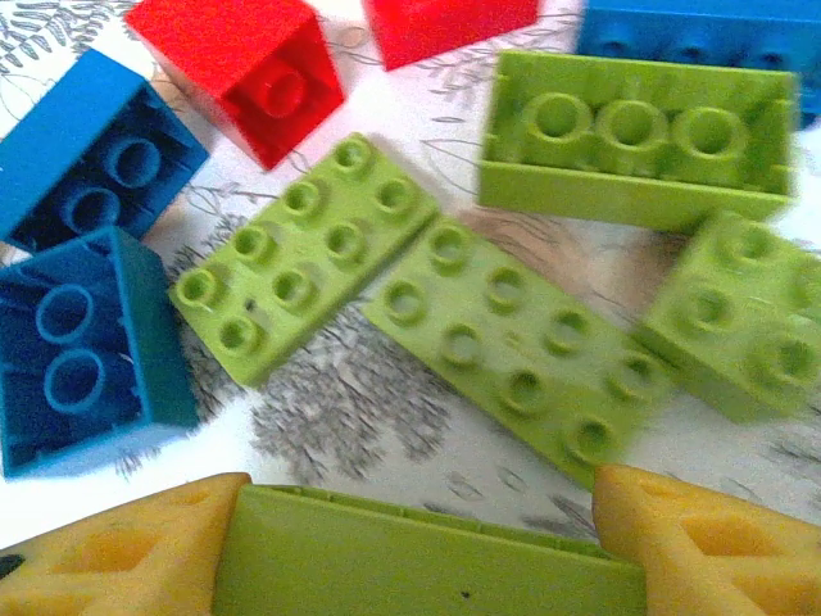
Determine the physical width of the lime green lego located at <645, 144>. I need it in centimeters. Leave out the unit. 3.5
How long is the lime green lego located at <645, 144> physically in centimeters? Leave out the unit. 6.2
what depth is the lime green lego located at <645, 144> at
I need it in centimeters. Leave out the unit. 10.6
